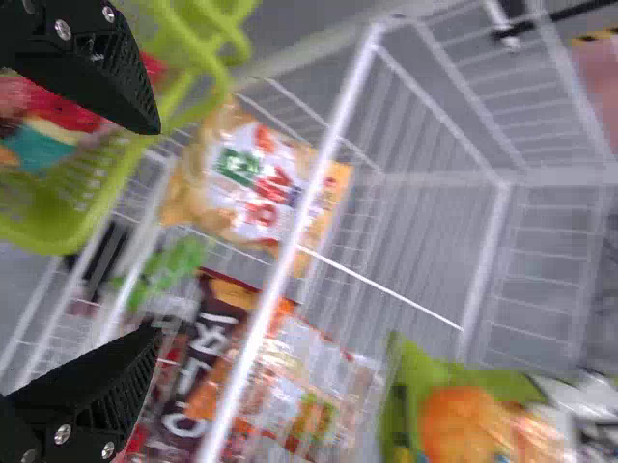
1. What's the distance from my viewpoint to point (227, 166)?
44.0 centimetres
2. Is the camera more than 10 centimetres away from point (47, 228)?
yes
3. Tell me the distance between the camera and point (495, 419).
27.9 centimetres
4. Is point (264, 343) less than 100 centimetres out from the lens?
yes
5. For the log: distance between point (480, 390) and point (47, 228)?
38.7 centimetres
6. How far away from the viewer does point (480, 390) sit?
29.3 centimetres
7. Point (294, 436) closer than point (532, 395)?
no
